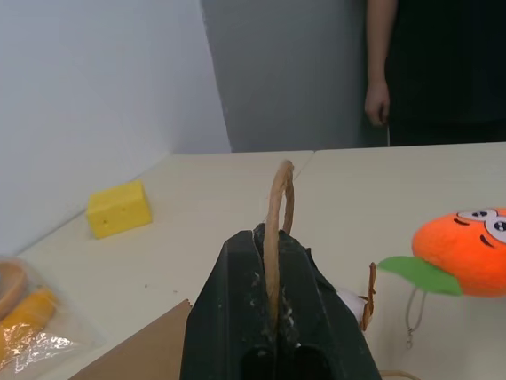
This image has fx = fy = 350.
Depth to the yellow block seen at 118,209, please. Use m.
0.57 m
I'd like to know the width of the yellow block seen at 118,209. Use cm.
10 cm
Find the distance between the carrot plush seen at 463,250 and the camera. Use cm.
20 cm
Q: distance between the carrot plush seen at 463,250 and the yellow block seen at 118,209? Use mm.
492 mm
